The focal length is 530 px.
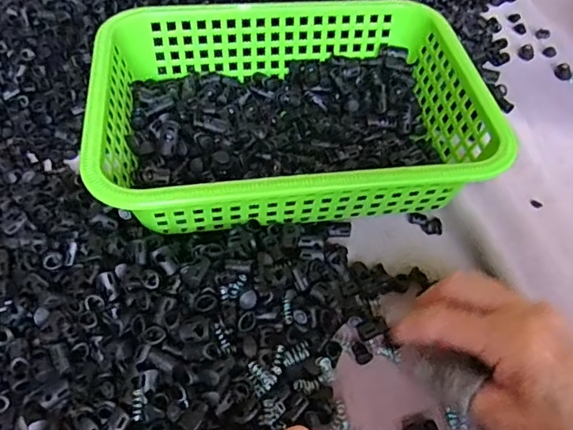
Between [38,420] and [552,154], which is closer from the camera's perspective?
[38,420]

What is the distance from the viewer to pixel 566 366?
262mm

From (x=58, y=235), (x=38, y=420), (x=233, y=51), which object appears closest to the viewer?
(x=38, y=420)

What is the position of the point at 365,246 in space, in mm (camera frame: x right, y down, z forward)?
(63, 25, 420)

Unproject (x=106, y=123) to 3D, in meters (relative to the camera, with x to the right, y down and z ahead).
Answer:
(-0.129, -0.066, 0.377)

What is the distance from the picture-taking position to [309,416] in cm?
31.5

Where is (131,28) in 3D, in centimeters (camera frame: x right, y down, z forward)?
(-13.4, -16.2, 45.3)

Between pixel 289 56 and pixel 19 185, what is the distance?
264 mm

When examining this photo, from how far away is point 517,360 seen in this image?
26.5 centimetres

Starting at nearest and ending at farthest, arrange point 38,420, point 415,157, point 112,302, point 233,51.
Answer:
1. point 38,420
2. point 112,302
3. point 415,157
4. point 233,51

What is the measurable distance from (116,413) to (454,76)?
1.162ft

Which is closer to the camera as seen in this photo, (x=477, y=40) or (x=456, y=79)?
(x=456, y=79)

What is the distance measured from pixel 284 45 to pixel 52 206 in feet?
0.815

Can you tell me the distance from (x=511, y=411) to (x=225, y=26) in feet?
1.227

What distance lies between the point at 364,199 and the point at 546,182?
194 mm

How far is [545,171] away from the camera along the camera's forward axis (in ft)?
1.564

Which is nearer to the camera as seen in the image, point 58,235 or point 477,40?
point 58,235

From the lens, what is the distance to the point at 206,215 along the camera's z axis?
37.2 cm

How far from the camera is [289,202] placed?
0.376m

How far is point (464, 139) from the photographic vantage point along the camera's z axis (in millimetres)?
417

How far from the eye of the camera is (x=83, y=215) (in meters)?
0.387

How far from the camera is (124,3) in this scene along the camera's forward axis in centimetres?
53.3

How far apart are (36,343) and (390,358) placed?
229 millimetres
